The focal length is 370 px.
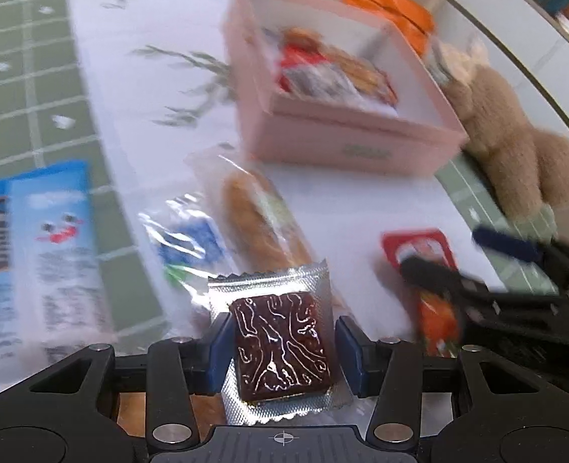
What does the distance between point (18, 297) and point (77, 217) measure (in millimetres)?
63

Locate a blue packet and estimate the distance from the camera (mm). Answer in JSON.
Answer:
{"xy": [30, 249], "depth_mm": 176}

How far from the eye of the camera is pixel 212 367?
9.7 cm

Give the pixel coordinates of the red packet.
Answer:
(417, 249)

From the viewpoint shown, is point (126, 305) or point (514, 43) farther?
point (514, 43)

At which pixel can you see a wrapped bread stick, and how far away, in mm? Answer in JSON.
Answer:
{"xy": [261, 223], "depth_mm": 228}

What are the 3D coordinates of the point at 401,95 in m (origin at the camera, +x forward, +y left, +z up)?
(0.399, -0.134, 0.156)

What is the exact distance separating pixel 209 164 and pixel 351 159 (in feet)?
0.388

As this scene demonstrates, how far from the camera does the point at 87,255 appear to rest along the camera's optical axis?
19.7 cm

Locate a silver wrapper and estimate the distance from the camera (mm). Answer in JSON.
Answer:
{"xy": [276, 354], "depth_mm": 144}

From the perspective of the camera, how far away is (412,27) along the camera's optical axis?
1.475ft

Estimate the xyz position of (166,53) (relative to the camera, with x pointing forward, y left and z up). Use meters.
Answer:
(0.319, 0.112, 0.171)

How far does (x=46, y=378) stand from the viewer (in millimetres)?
70

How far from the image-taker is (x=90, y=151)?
0.239m

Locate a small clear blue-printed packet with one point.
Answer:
[191,244]

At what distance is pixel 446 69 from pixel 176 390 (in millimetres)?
421

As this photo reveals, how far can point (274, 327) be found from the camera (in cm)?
15.0

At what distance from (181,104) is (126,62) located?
0.248 ft

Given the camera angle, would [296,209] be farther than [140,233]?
Yes

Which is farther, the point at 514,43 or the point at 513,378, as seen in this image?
the point at 514,43

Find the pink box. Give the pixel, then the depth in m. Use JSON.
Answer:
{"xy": [347, 148], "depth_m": 0.295}

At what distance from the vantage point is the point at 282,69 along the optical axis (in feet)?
1.040

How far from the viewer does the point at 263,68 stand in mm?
253
